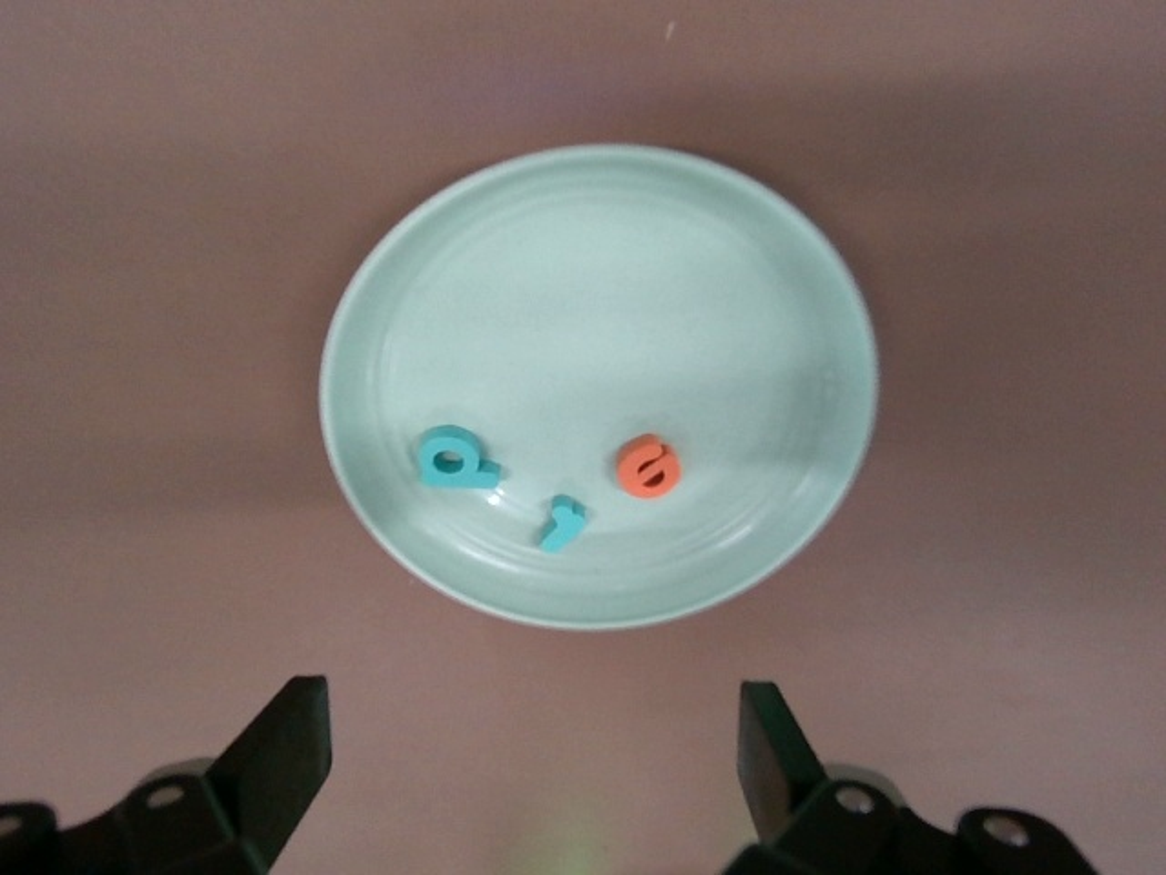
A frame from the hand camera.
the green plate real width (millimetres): 196
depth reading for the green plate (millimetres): 238
